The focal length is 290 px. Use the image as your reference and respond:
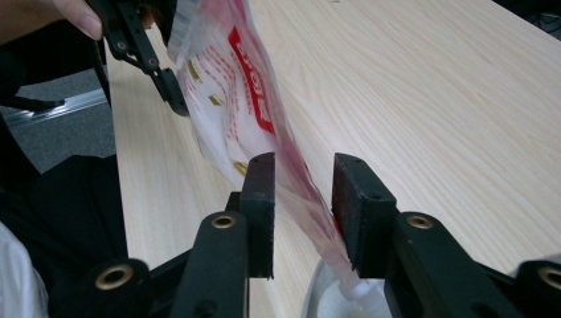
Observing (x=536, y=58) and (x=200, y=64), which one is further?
(x=536, y=58)

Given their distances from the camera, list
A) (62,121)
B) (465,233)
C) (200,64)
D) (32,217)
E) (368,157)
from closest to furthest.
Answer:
(200,64)
(465,233)
(368,157)
(32,217)
(62,121)

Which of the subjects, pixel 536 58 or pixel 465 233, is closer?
pixel 465 233

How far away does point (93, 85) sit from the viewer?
4.291 feet

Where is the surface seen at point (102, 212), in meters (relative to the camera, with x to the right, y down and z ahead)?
(-0.234, 0.071, 0.377)

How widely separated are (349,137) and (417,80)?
13.2 cm

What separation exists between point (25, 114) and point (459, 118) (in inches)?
62.47

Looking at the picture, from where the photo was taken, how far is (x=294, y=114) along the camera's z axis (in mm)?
349

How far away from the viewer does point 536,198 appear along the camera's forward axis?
0.900 feet

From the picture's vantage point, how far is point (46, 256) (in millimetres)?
325

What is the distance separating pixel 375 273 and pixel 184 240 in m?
0.231

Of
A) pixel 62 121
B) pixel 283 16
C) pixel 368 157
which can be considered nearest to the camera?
pixel 368 157

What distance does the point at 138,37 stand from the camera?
210mm

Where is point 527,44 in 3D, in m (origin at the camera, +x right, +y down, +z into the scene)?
(0.342, -0.158, 0.395)

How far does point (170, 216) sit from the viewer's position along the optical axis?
0.286 meters

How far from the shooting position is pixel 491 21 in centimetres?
42.7

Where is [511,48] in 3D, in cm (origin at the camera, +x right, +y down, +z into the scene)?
(31.8, -15.2, 39.3)

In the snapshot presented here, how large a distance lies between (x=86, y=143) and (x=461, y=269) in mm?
1366

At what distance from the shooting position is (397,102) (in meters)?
0.350

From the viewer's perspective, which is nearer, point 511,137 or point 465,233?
point 465,233

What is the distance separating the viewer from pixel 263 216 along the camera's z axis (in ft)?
0.246

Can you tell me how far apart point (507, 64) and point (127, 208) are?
496 millimetres

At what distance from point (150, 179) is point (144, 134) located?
0.067m
